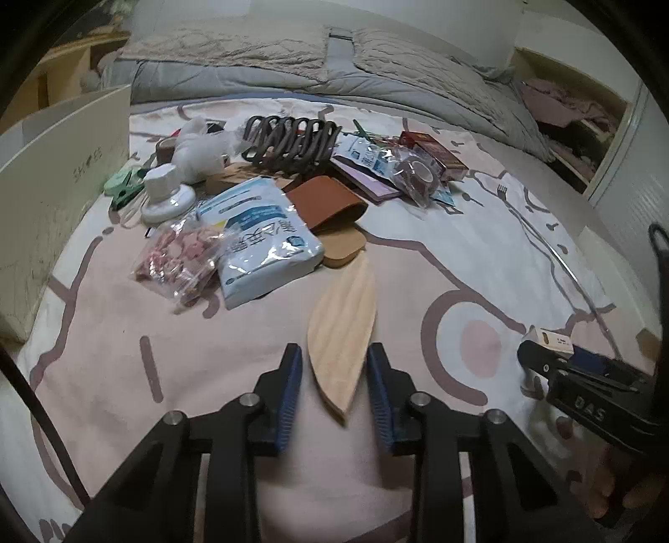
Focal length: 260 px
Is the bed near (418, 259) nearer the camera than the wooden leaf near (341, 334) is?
No
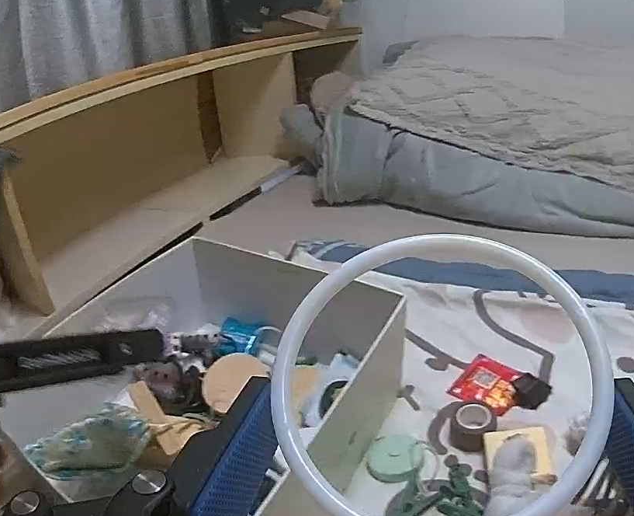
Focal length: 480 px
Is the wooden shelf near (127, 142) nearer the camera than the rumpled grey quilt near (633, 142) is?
No
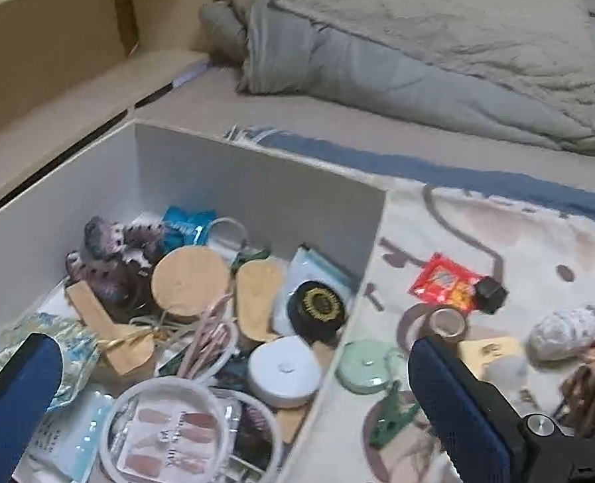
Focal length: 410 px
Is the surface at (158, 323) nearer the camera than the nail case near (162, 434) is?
No
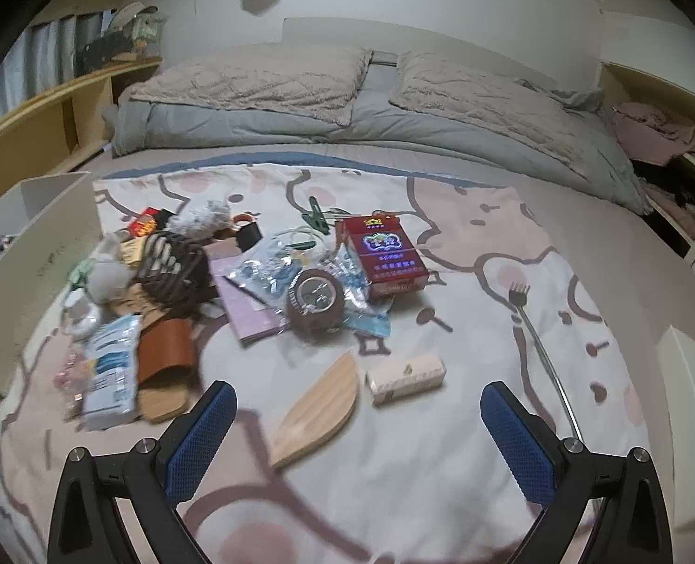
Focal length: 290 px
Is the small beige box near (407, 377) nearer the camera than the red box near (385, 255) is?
Yes
